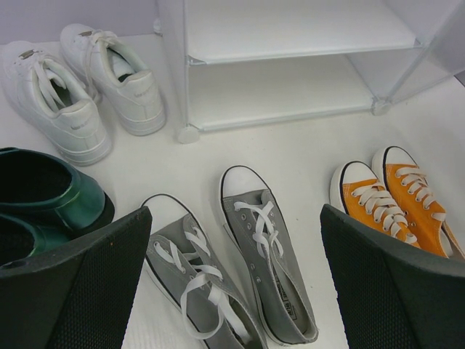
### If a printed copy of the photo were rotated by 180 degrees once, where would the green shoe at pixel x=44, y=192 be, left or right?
right

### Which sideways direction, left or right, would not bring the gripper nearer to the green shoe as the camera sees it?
right

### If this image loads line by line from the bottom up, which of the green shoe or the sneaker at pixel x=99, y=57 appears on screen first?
the green shoe

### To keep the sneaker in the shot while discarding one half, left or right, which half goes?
right

